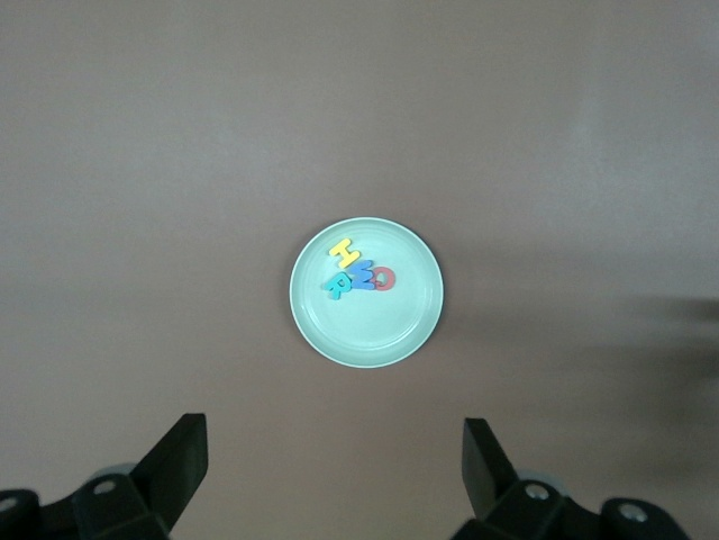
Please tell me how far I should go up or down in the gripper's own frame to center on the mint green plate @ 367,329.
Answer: It's 4.9 centimetres down in the gripper's frame.
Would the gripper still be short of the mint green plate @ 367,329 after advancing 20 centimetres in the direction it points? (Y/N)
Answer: Y
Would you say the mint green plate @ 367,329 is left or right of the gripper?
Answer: Hmm, right.
